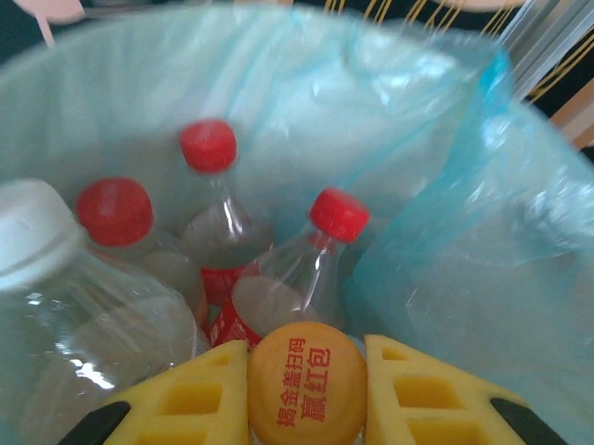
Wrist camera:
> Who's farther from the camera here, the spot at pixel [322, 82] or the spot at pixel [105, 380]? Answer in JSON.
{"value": "spot at pixel [322, 82]"}
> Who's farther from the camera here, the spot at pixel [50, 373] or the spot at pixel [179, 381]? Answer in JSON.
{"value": "spot at pixel [50, 373]"}
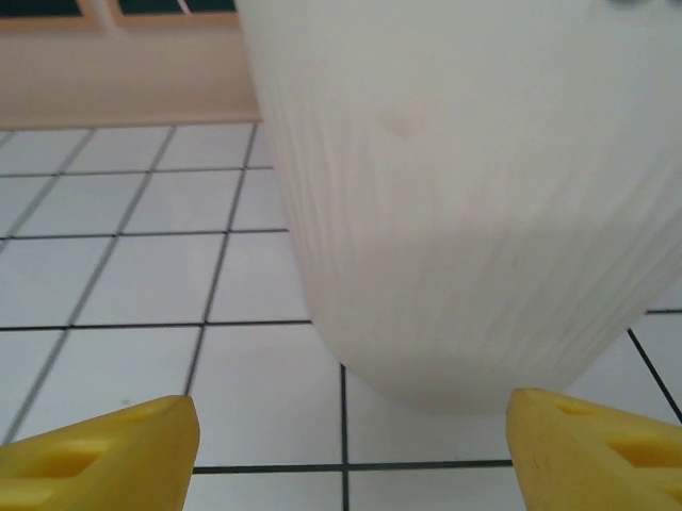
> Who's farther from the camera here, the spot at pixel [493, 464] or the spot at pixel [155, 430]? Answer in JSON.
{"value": "spot at pixel [493, 464]"}
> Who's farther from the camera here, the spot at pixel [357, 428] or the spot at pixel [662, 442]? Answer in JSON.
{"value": "spot at pixel [357, 428]"}
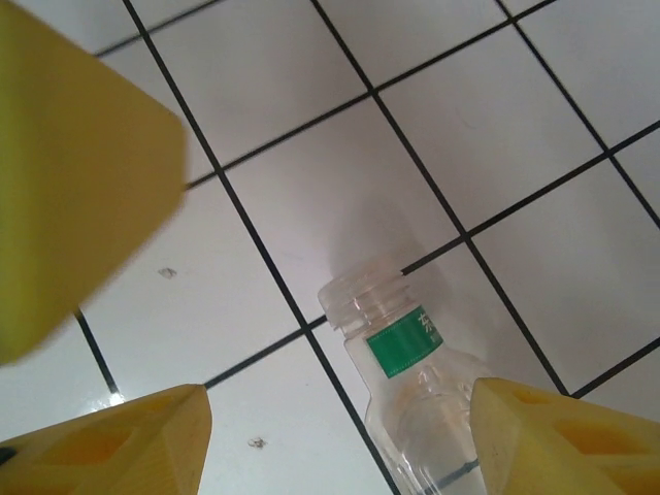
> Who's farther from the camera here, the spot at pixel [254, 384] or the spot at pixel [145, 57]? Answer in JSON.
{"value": "spot at pixel [145, 57]"}
